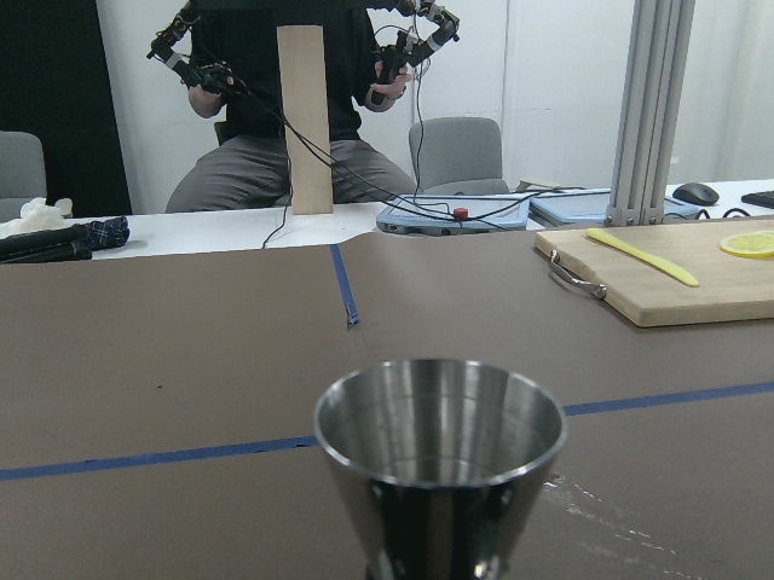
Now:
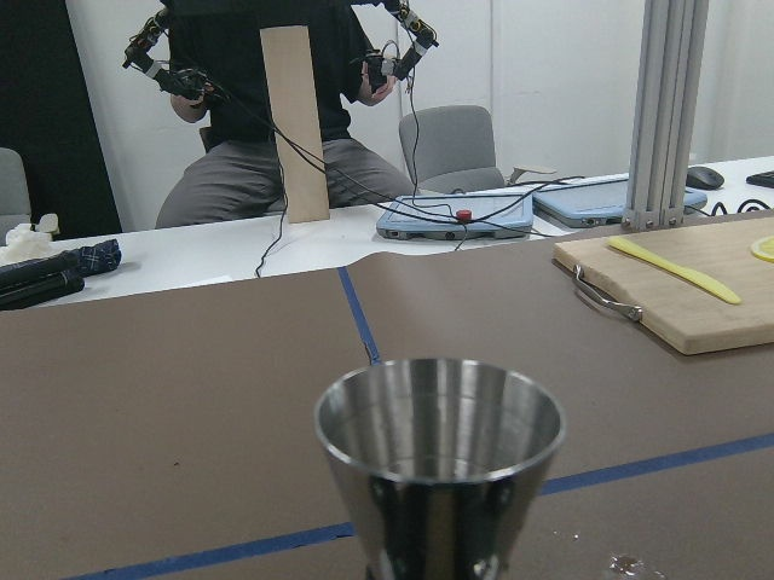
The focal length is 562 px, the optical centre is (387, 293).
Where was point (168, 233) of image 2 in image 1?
[176, 217]
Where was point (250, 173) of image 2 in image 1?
[260, 166]
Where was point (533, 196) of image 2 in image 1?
[531, 201]
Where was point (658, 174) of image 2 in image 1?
[639, 174]
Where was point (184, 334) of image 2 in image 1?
[179, 289]
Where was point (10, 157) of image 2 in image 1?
[30, 142]
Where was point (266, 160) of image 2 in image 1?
[276, 155]
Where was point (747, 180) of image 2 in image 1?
[742, 199]
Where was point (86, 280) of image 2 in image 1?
[94, 253]
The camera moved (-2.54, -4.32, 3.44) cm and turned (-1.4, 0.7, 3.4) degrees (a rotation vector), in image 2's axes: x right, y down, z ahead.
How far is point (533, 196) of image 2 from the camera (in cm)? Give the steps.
Same point in image 1: (531, 201)
Lens distortion: small
Without the rotation = (531, 201) rotated by (1.4, -0.7, -3.4) degrees = (518, 179)
Disparity in y = 179 - 196 = -17 px
Pixels from centre = 179 - 293 = -114 px
Depth = (focal length · move down - pixels from centre · move ahead) / disparity = (562 · (-4.32) - (-114) · 3.44) / (-17) = (-2427.84 - (-392.16)) / (-17) = -2035.68 / (-17) = 119.7 cm
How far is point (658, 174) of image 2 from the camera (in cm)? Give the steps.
Same point in image 1: (639, 174)
Lens distortion: small
Without the rotation = (639, 174) rotated by (1.4, -0.7, -3.4) degrees = (624, 146)
Disparity in x = 624 - 658 = -34 px
Pixels from centre = 624 - 387 = 237 px
Depth = (focal length · move right - pixels from centre · move ahead) / disparity = (562 · (-2.54) - 237 · 3.44) / (-34) = (-1427.48 - 815.28) / (-34) = -2242.76 / (-34) = 66.0 cm
